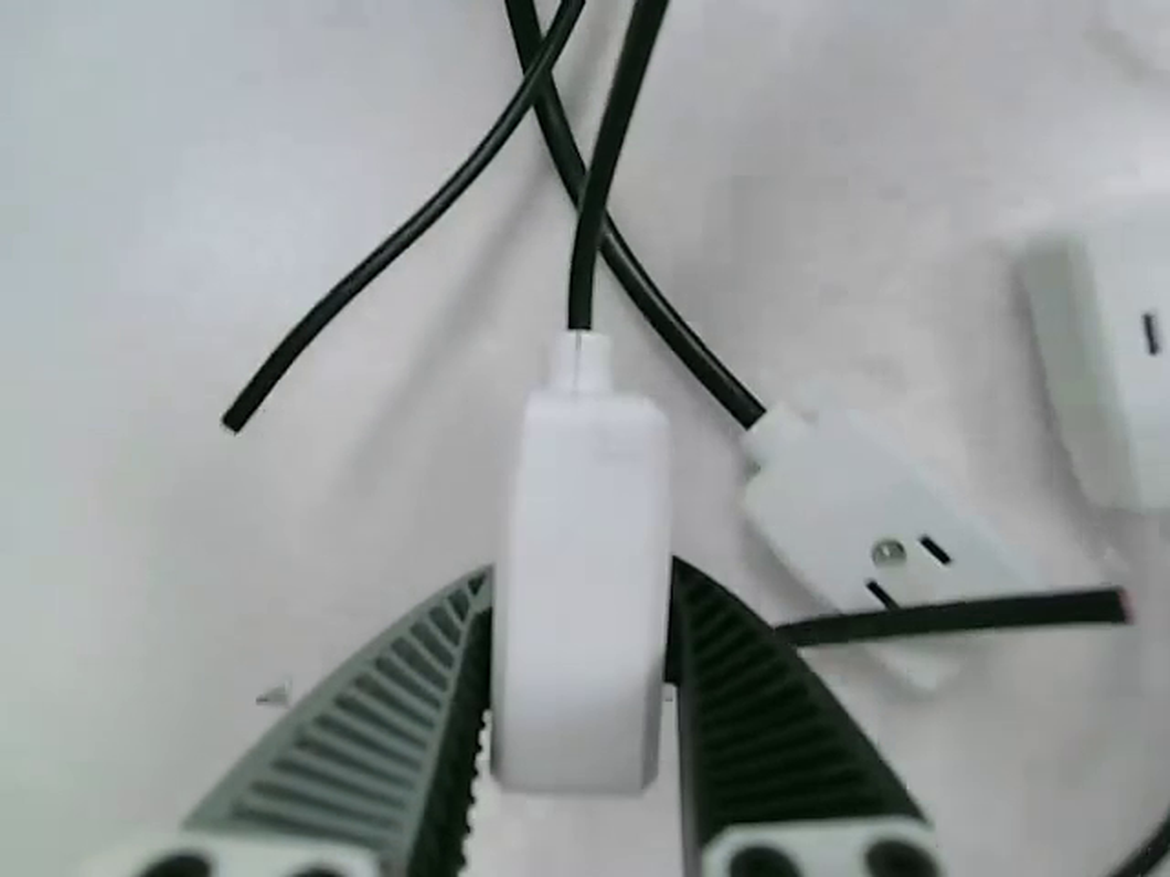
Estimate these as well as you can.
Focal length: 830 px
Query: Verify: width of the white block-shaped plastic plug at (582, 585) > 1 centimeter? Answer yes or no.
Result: Yes
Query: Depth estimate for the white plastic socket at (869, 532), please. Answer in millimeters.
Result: I'd say 122 millimeters.
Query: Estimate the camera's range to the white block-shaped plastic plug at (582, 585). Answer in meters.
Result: Somewhere near 0.102 meters.
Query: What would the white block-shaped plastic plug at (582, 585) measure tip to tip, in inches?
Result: Looks like 2.3 inches.
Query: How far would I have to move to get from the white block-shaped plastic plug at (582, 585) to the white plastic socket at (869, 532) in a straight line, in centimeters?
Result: That's roughly 4.7 centimeters.
